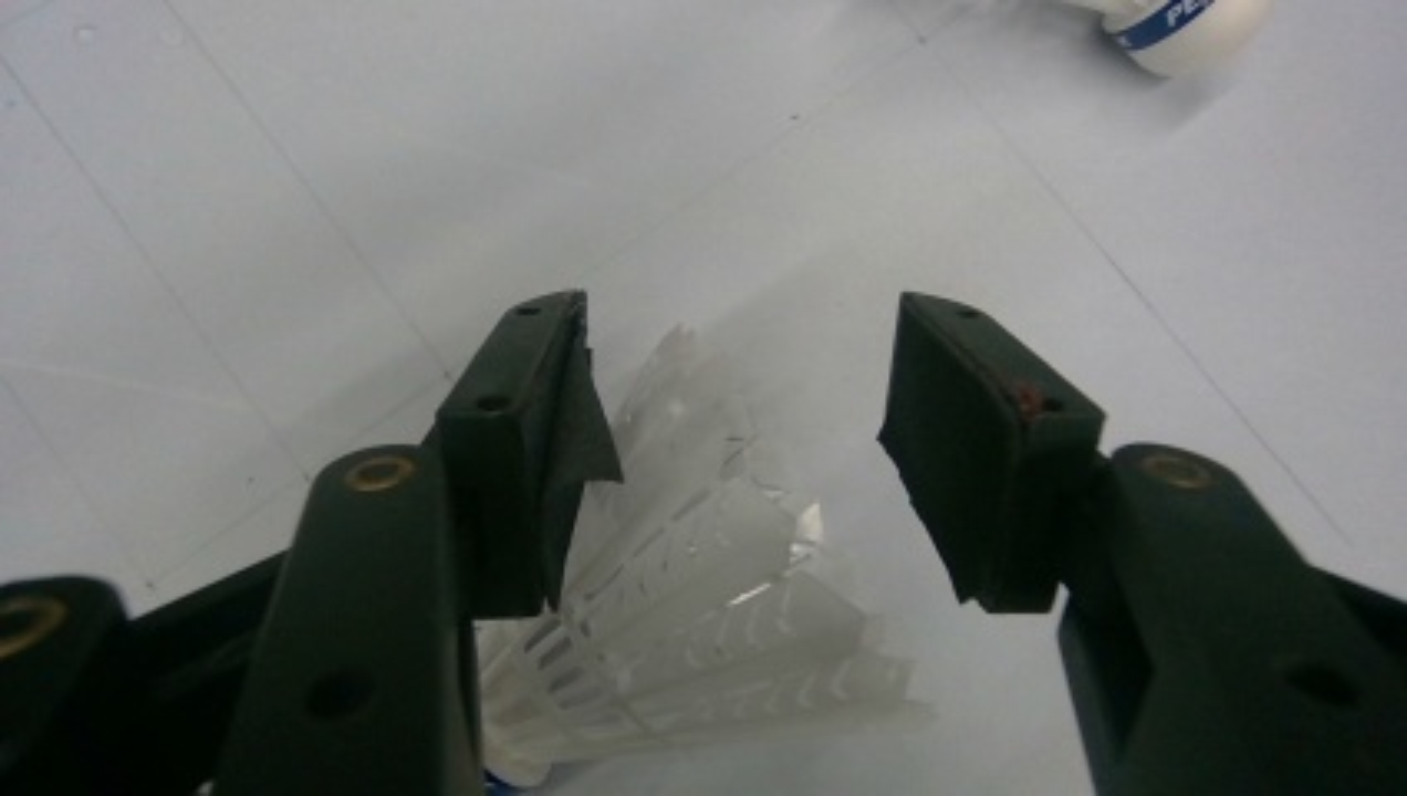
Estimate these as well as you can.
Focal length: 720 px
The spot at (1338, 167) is 0 mm above the table.
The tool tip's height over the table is 30 mm.
